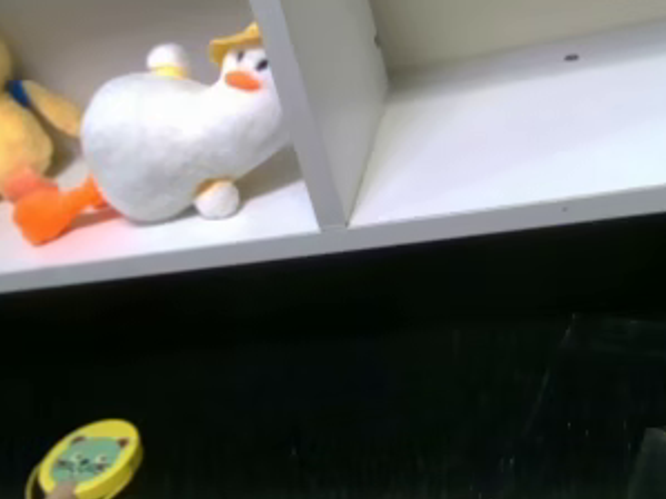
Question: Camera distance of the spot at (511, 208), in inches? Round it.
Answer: 12 in

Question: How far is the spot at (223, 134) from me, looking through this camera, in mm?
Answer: 344 mm

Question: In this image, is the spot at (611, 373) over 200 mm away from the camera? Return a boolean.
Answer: true

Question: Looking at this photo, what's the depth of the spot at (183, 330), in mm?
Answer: 450 mm

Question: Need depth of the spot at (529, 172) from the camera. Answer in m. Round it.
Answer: 0.32 m

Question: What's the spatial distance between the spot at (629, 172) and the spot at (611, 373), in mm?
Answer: 91 mm

